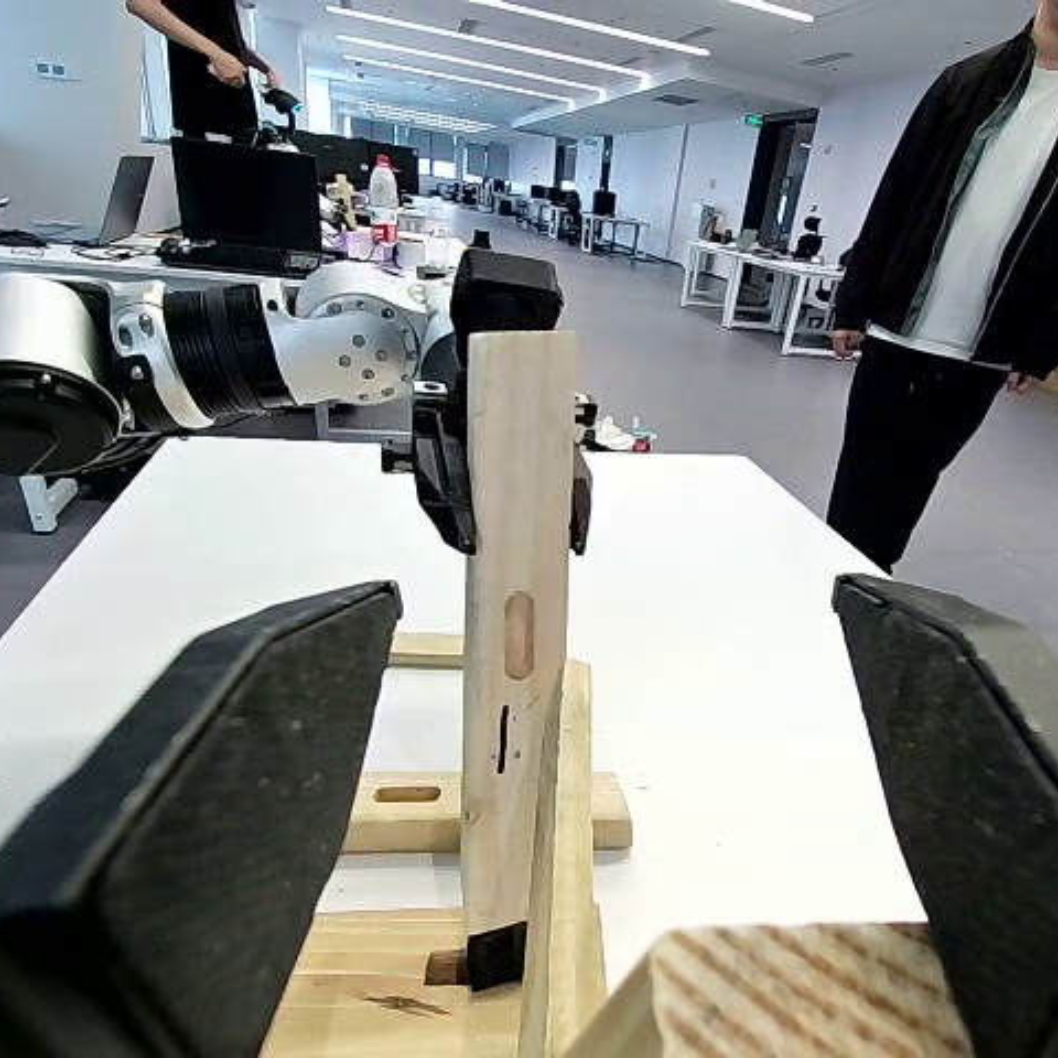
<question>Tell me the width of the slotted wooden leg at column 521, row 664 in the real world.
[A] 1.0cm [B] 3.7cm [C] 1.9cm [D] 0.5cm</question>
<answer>B</answer>
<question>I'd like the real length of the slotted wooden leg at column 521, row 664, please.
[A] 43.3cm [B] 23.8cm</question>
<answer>B</answer>
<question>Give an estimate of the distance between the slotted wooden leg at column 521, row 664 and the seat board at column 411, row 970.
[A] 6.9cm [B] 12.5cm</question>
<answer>B</answer>
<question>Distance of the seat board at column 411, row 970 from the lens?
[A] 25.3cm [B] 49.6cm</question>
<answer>A</answer>
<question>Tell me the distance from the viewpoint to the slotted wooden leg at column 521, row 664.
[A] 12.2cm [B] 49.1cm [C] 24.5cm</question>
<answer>C</answer>
